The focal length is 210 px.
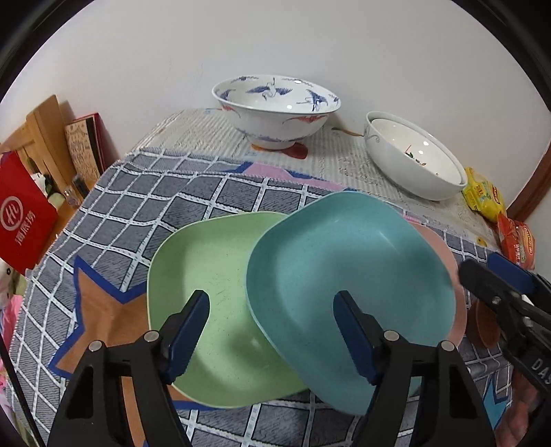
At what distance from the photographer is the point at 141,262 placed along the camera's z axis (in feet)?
0.46

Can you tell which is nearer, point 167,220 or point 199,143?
point 167,220

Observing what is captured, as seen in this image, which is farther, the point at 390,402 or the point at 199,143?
the point at 199,143

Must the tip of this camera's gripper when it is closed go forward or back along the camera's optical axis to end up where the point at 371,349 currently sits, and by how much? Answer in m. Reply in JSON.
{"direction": "back", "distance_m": 0.066}

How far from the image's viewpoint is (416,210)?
0.21 meters

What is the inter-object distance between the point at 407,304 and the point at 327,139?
0.26 metres

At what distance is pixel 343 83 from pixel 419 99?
14.1 cm

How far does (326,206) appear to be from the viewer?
0.14 meters

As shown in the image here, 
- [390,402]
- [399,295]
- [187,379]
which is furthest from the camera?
[399,295]

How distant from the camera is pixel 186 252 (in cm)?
15.2

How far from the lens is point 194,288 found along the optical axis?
145 millimetres

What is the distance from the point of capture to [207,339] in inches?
5.00

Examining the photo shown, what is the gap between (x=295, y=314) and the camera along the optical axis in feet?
0.39

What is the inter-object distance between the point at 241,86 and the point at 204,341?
1.052ft

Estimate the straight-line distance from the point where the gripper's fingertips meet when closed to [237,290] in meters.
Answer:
0.03

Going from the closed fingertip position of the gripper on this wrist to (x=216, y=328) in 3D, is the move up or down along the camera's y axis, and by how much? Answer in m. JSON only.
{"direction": "down", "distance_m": 0.026}

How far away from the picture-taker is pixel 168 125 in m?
0.28

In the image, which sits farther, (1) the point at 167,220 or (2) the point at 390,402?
(1) the point at 167,220

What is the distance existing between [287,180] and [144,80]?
374 mm

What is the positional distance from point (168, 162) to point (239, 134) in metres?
0.11

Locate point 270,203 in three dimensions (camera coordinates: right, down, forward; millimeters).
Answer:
(-1, -31, 186)

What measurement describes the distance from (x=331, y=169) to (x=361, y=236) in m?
0.13

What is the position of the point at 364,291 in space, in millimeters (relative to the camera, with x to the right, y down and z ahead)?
(63, 35, 130)

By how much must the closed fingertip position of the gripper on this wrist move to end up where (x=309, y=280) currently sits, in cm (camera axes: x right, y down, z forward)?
(2.5, -0.9, 0.0)

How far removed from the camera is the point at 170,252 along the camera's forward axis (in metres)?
0.14

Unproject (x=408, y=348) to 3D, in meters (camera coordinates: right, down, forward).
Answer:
(0.052, 0.042, 0.061)

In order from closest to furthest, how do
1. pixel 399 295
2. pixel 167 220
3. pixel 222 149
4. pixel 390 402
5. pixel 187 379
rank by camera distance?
pixel 390 402 → pixel 187 379 → pixel 399 295 → pixel 167 220 → pixel 222 149
